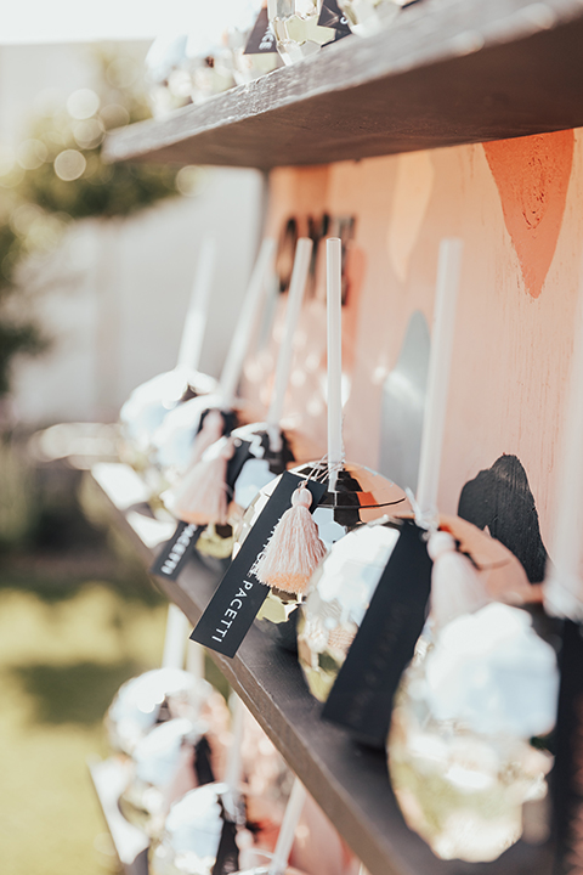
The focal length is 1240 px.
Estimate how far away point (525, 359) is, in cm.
69.7
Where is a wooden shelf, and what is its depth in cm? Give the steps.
Pixel: (298, 716)
Edges: (90, 483), (443, 873)
Size in the image = √((443 - 90)² + (873 - 483)²) = 526 px
Actual size ≈ 23.8 cm
Distance from the camera = focal length × actual size / size in the image = 1240 × 23.8 / 526 = 56.1 cm
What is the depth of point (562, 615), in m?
0.489
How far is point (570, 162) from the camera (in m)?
0.643
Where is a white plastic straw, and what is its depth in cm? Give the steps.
Pixel: (439, 374)
Edges: (426, 515), (451, 238)
Size in the image = √((451 - 426)² + (515 - 238)²) = 278 px
Actual size ≈ 12.7 cm
Distance from the camera = focal length × actual size / size in the image = 1240 × 12.7 / 278 = 56.6 cm
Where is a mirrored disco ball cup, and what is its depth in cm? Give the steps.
Pixel: (473, 732)
Edges: (453, 858), (494, 603)
Size in the image = √((494 - 453)² + (858 - 603)²) = 258 px
Actual size ≈ 10.1 cm
Distance from the camera = focal length × actual size / size in the image = 1240 × 10.1 / 258 = 48.5 cm
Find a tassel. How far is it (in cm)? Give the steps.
Pixel: (292, 548)
Edges: (279, 588), (309, 490)
Size in the image = √((309 - 279)² + (588 - 490)²) = 102 px
Actual size ≈ 5.1 cm
Distance from the camera = focal length × actual size / size in the image = 1240 × 5.1 / 102 = 62.0 cm
